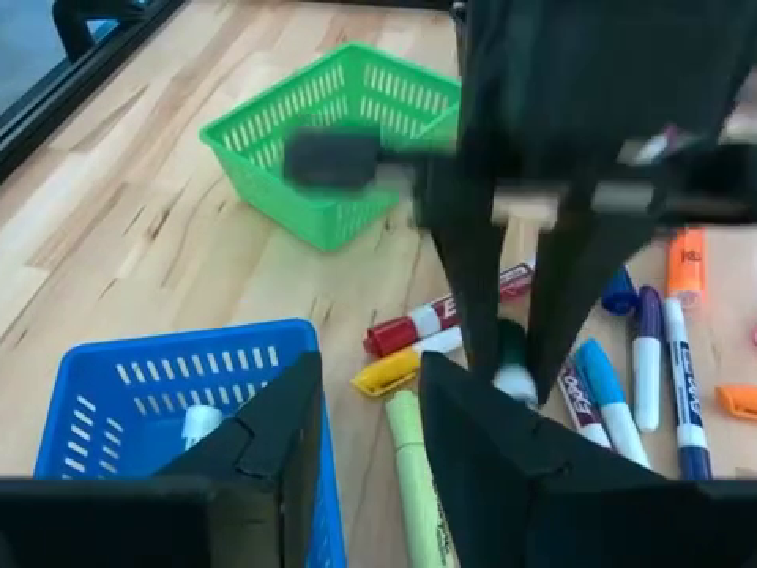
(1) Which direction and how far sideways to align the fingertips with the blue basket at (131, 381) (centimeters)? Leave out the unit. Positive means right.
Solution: -10.4
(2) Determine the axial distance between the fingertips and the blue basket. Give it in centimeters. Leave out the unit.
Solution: 11.8
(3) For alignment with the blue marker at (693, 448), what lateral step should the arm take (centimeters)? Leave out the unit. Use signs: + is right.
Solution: +15.7
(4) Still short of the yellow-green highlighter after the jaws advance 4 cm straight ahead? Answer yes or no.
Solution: Yes.
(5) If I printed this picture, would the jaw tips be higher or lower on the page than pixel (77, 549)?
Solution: Higher.
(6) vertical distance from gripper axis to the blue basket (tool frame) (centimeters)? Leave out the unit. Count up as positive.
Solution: -7.0
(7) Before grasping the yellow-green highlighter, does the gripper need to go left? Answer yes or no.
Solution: No.
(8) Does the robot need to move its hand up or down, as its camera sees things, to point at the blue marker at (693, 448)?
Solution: down
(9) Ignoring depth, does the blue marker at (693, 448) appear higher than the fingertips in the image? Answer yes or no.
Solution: No.
